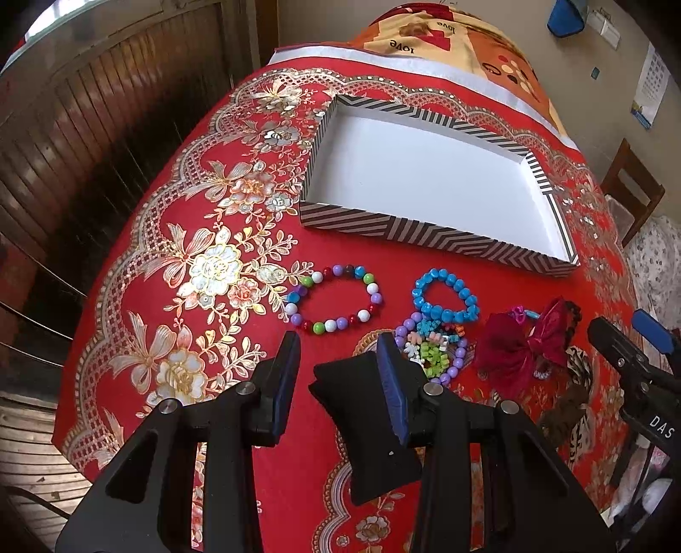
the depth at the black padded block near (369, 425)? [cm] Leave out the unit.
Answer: 15.1
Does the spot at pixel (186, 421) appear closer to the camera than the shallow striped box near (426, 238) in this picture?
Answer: Yes
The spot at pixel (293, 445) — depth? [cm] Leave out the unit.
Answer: 16.7
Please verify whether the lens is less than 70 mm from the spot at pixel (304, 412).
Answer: No
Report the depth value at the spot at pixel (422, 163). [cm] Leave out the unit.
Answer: 30.3
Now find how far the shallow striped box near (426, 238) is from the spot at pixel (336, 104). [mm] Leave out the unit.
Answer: 247
